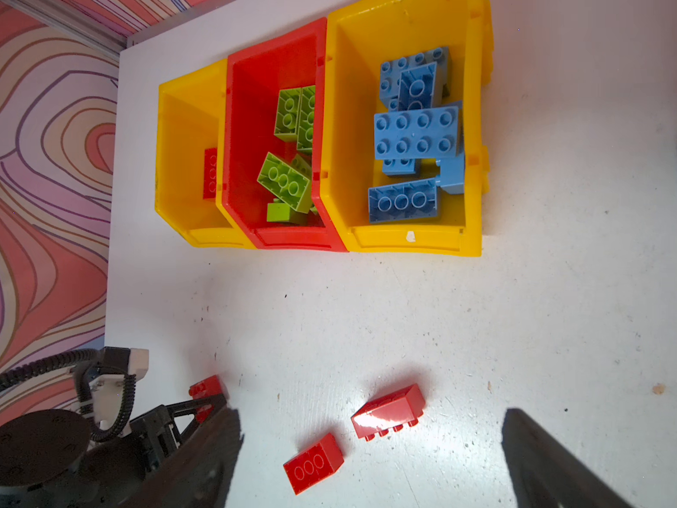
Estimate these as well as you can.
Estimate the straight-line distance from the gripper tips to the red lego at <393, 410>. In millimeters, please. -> 181 mm
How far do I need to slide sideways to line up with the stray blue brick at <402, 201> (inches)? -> Right by 1.4 in
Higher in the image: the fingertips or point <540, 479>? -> The fingertips
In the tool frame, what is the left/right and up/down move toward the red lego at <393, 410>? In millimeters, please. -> Right by 26 mm / down by 140 mm
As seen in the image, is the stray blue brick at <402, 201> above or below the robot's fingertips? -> Above
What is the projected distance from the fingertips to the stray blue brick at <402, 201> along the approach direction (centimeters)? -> 20.1 cm
